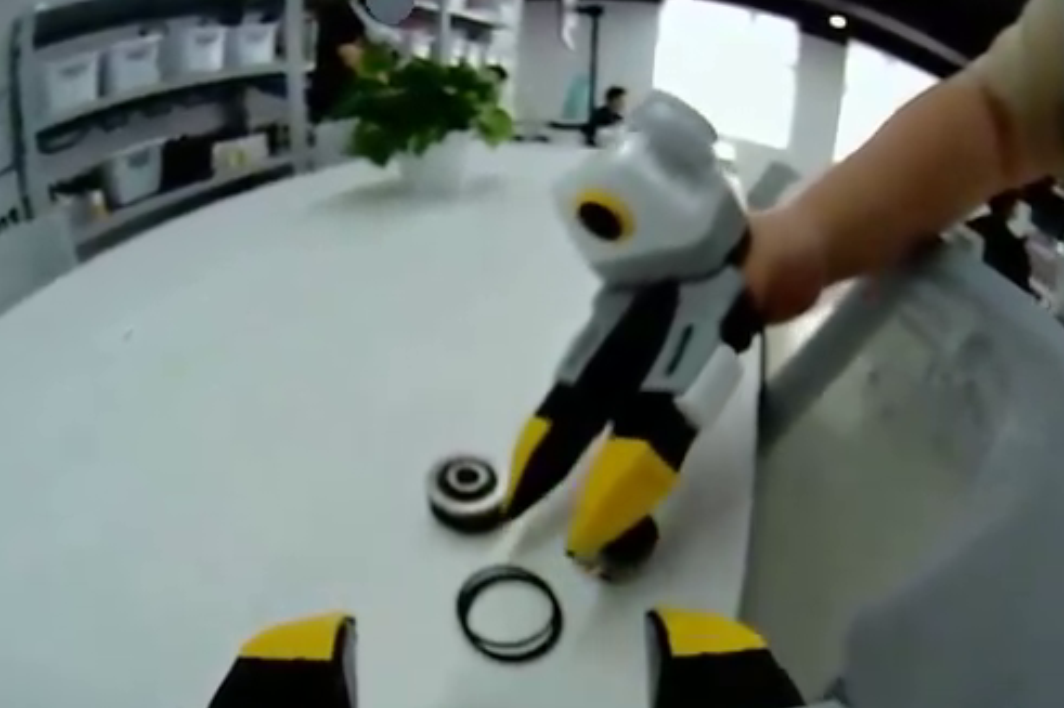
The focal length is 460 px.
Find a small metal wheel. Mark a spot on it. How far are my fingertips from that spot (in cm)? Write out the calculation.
Where the fingertips would meet: at (506, 620), depth ~ 11.6 cm
Small metal wheel: at (464, 490), depth ~ 22.4 cm
Ahead = object depth - fingertip depth = 22.4 - 11.6 = 10.8 cm
Right of the fingertips ~ -1.8 cm
Down from the fingertips ~ -1.7 cm
Total distance = sqrt(ahead**2 + right**2 + down**2) = sqrt(10.8**2 + (-1.8)**2 + (-1.7)**2) = 11.1 cm
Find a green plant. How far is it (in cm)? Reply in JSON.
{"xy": [406, 105], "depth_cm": 68.5}
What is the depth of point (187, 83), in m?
1.312
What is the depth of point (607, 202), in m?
0.180
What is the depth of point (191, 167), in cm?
168.5
